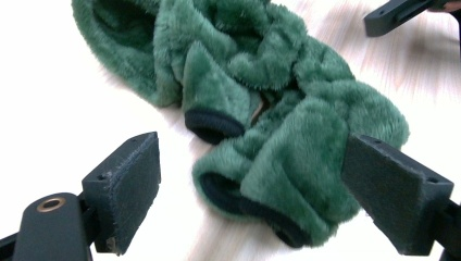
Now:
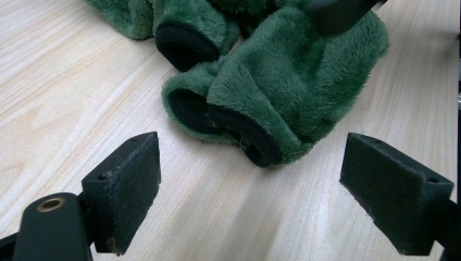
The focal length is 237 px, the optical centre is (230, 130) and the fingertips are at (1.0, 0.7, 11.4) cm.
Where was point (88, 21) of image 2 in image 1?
[113, 86]
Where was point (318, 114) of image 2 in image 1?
[346, 205]
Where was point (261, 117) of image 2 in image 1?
[295, 213]
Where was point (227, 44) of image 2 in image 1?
[251, 114]
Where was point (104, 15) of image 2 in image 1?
[130, 84]
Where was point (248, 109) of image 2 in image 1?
[282, 206]
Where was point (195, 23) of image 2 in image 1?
[224, 107]
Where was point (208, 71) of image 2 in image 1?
[235, 149]
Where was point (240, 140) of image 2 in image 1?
[271, 225]
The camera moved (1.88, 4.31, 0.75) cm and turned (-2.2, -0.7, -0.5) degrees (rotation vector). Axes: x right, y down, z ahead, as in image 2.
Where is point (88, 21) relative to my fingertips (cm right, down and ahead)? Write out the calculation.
Match in image 1: (113, 86)
Lens distortion: small
Corrected for the turn = (113, 86) rotated by (2.2, 0.7, 0.5) degrees = (116, 76)
Parallax in y = 76 - 21 = 55 px
Pixels from centre = 76 - 130 = -54 px
Depth = (focal length · move down - pixels from centre · move ahead) / parallax = (237 · 4.31 - (-54) · 0.75) / 55 = (1021.47 - (-40.5)) / 55 = 1061.97 / 55 = 19.3 cm
Right of the camera ≈ -11.7 cm
Down from the camera ≈ -9.0 cm
From the fingertips = (right, down, depth) - fingertips = (-11.7, -9.0, 19.3) - (1.0, 0.7, 11.4) = (-12.7, -9.7, 7.9) cm
Would the fingertips close on that exact spot? no
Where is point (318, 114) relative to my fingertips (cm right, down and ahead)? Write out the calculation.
Match in image 1: (346, 205)
Lens distortion: small
Corrected for the turn = (346, 205) rotated by (2.2, 0.7, 0.5) degrees = (348, 197)
Parallax in y = 197 - 114 = 83 px
Pixels from centre = 197 - 130 = 67 px
Depth = (focal length · move down - pixels from centre · move ahead) / parallax = (237 · 4.31 - 67 · 0.75) / 83 = (1021.47 - 50.25) / 83 = 971.22 / 83 = 11.7 cm
Right of the camera = (x - centre x) · depth / focal length = (318 - 230) · 11.7 / 237 = 4.3 cm
Down from the camera = (y - centre y) · depth / focal length = (114 - 130) · 11.7 / 237 = -0.8 cm
From the fingertips = (right, down, depth) - fingertips = (4.3, -0.8, 11.7) - (1.0, 0.7, 11.4) = (3.3, -1.5, 0.3) cm
Would the fingertips close on that exact spot? maybe
